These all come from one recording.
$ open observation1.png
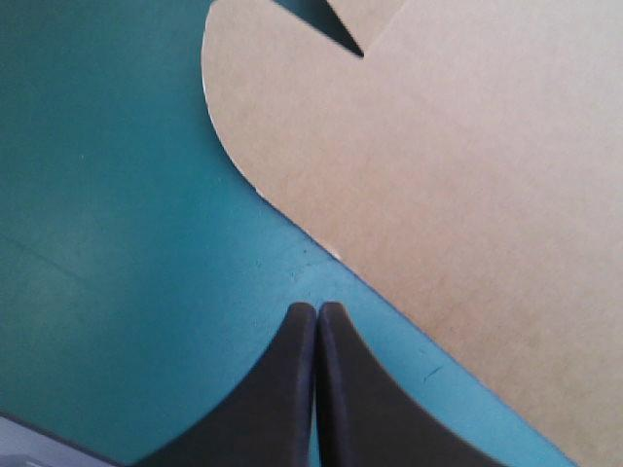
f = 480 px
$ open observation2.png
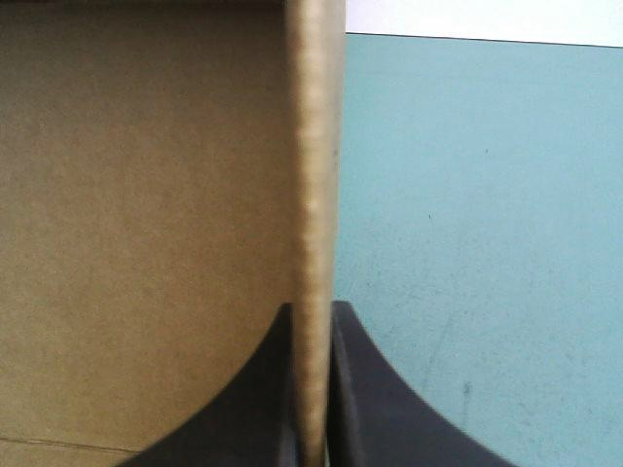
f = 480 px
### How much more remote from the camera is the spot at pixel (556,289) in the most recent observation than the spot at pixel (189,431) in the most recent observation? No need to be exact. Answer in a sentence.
From the viewpoint, the spot at pixel (556,289) in the most recent observation is farther than the spot at pixel (189,431) in the most recent observation by approximately 33 cm.

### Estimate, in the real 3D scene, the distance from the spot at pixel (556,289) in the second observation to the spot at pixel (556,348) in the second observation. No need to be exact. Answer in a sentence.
From the spot at pixel (556,289) in the second observation to the spot at pixel (556,348) in the second observation it is 5 cm.

